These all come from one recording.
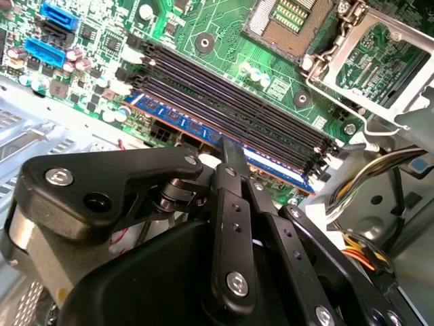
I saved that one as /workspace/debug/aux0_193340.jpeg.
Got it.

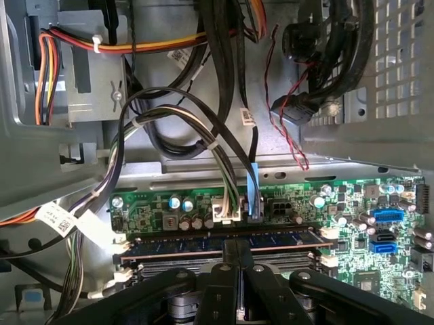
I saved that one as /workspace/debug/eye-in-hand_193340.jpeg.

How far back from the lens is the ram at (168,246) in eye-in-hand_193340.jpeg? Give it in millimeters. roughly 181 mm
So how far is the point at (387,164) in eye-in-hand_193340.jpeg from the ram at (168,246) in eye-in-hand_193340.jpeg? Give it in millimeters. roughly 136 mm
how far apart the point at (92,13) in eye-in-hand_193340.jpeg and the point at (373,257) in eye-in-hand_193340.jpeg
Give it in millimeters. roughly 257 mm
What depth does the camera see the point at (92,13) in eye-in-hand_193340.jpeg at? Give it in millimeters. roughly 143 mm
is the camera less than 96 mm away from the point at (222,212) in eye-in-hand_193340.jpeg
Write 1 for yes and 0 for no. 0
